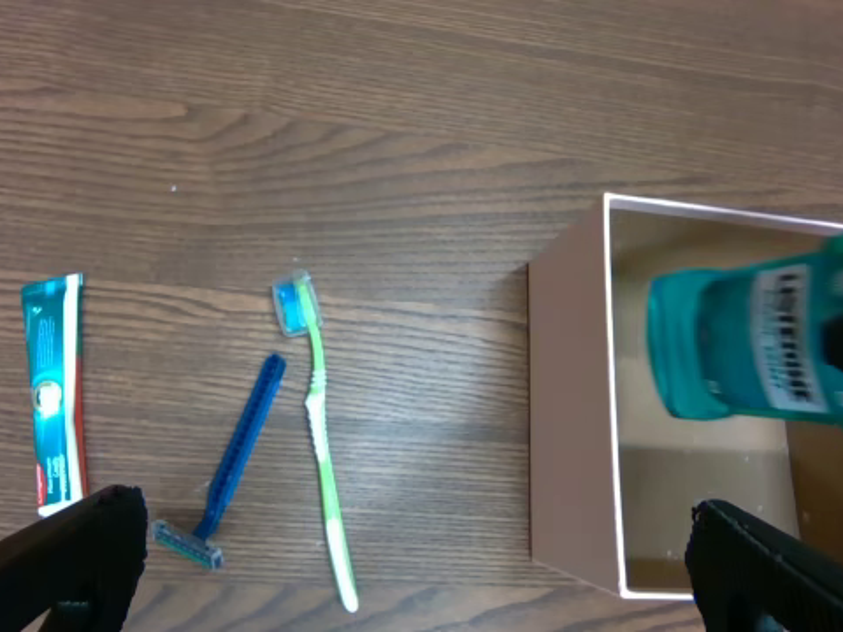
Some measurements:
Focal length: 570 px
- What horizontal direction, left or right, takes the teal bottle seen at x=734, y=318 to the toothpaste tube seen at x=51, y=297 in this picture?
= left
- Looking at this wrist camera image, in which direction, left or right, would the blue razor seen at x=192, y=545 have to be shifted to sit in line with the gripper?
= right
- right or left: where does the teal bottle seen at x=734, y=318 have to go to get to the green toothbrush seen at x=294, y=292?
= left
- To be placed on the teal bottle seen at x=734, y=318, does the blue razor seen at x=192, y=545 have to go down or up in the frame?
= up
- If the camera-carrying gripper advances 0.3m, do the fingertips travel past the point even with the toothpaste tube seen at x=51, y=297?
= yes
- Judging by the image, which way, down or up, should the blue razor seen at x=192, y=545 go to reach the toothpaste tube seen at x=51, y=297?
= up
